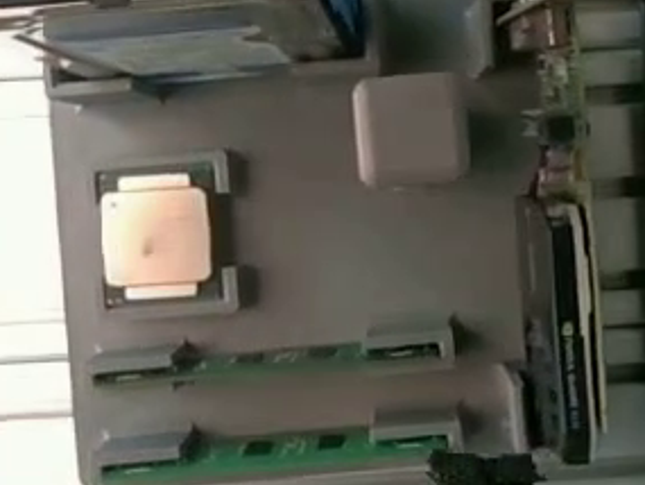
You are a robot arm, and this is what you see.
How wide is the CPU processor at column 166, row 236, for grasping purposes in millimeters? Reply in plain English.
It measures about 50 millimeters.
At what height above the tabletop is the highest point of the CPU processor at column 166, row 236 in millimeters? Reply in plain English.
Its top is 21 millimeters up.
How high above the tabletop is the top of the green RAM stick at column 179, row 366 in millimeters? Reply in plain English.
It reaches 30 millimeters.
